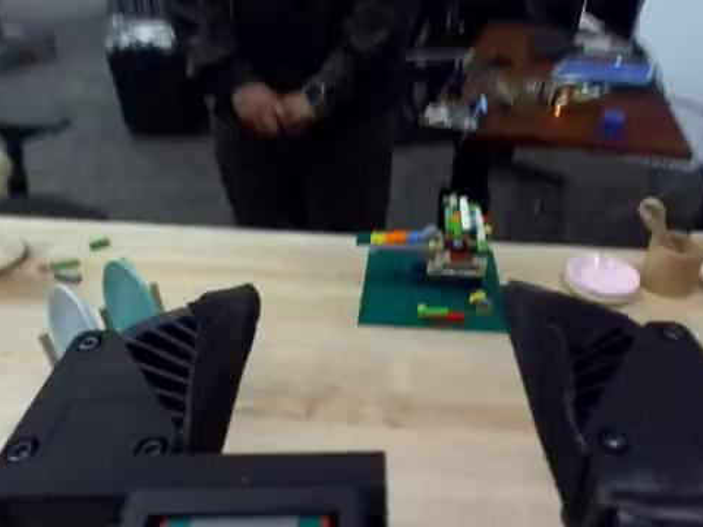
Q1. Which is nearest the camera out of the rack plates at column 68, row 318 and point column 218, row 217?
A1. the rack plates at column 68, row 318

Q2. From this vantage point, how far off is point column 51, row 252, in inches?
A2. around 27.7 in

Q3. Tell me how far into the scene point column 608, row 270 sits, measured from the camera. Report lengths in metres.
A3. around 0.622 m

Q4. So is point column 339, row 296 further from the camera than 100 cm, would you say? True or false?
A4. false

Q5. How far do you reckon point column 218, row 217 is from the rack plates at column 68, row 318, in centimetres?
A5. around 217.6 cm

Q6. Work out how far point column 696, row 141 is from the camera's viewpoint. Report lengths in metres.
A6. around 2.794 m

